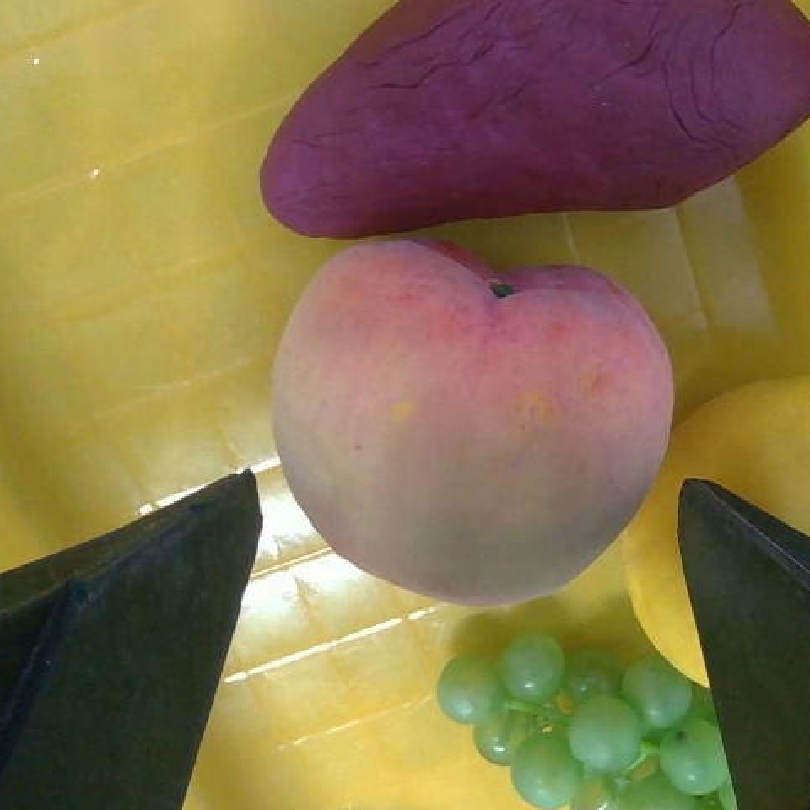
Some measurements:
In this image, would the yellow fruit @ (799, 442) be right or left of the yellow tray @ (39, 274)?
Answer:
right
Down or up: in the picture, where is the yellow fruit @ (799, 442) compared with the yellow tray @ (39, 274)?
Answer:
down
